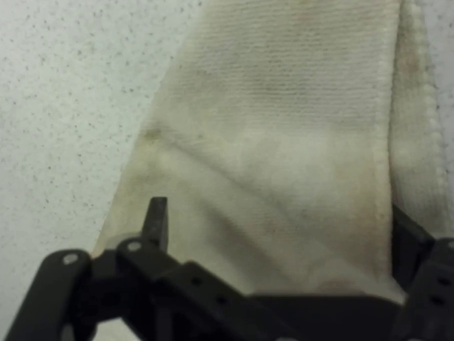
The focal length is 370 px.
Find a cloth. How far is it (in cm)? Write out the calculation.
Position in the image: (290, 139)
Edge pixels: (142, 128), (441, 143)
Size in the image = √((441 − 142)² + (143 − 128)²) = 299 px
Actual size ≈ 13.5 cm
Depth = focal length × actual size / size in the image = 370 × 13.5 / 299 = 16.7 cm
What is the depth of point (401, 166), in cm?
15.0
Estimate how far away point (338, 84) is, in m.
0.148
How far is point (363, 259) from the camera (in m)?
0.167
